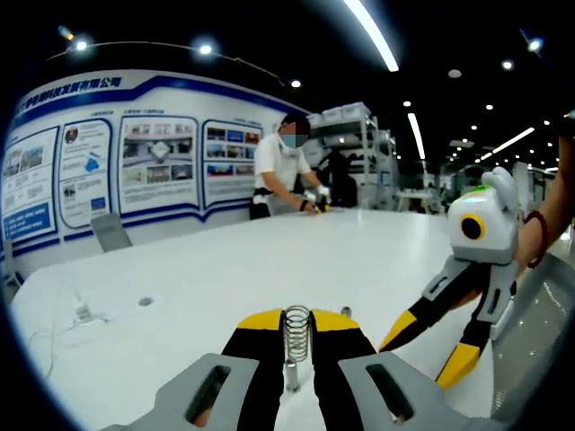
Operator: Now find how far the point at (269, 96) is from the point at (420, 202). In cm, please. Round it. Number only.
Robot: 473
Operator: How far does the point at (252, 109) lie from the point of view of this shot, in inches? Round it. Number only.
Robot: 95
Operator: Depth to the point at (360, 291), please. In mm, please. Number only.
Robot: 367
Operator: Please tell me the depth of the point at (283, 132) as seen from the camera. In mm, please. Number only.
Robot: 1346
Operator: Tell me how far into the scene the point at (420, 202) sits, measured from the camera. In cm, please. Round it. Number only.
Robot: 460
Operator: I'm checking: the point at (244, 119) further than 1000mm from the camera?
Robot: Yep
